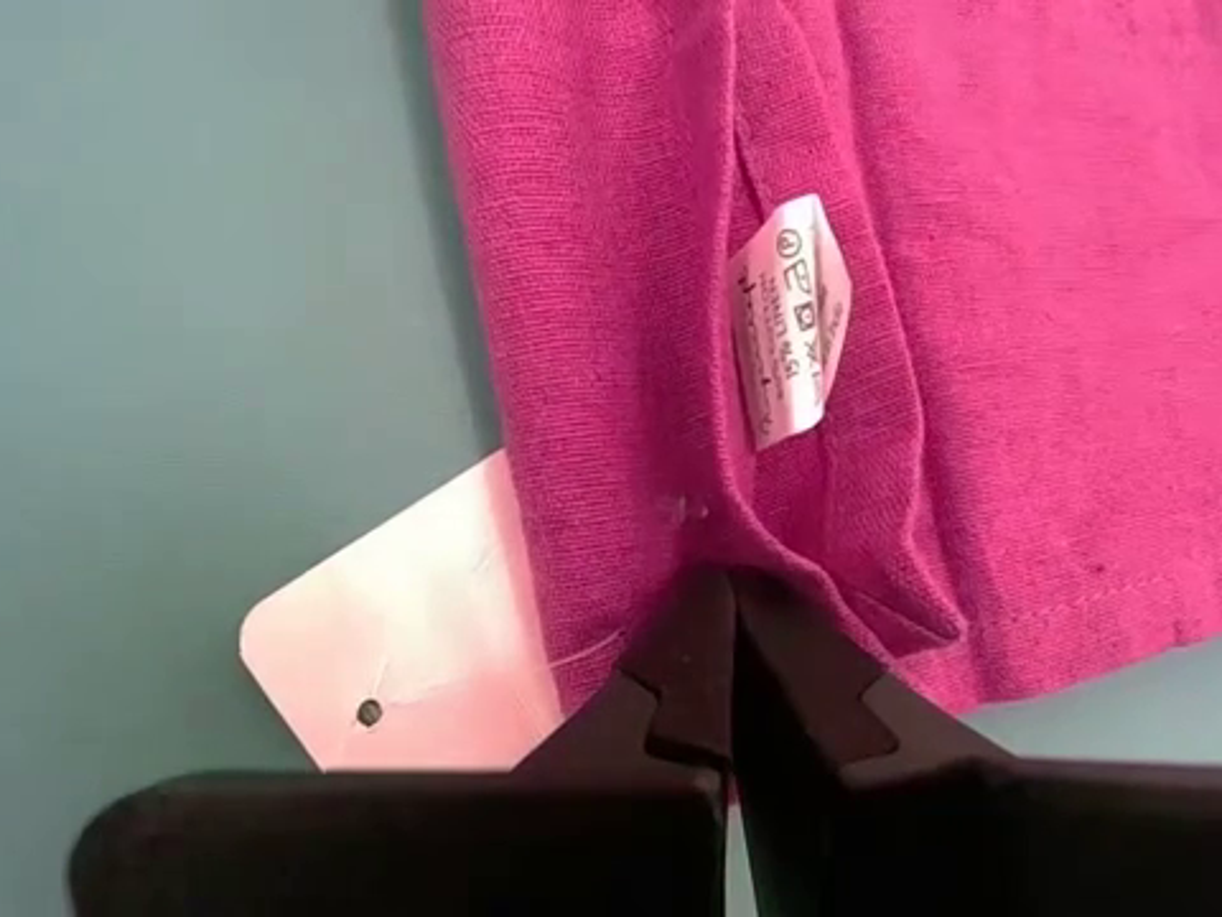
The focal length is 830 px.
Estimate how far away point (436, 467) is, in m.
0.107
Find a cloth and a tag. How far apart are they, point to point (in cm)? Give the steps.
Cloth: at (1108, 469), depth: about 14.0 cm
Tag: at (787, 268), depth: about 12.3 cm
Difference across the image: about 6.5 cm
Depth difference = 14.0 - 12.3 = 1.7 cm
Total distance = sqrt(difference across the image^2 + depth difference^2) = sqrt(6.5^2 + 1.7^2) = 6.7 cm
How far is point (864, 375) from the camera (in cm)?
12.9
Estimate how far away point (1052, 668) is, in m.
0.129
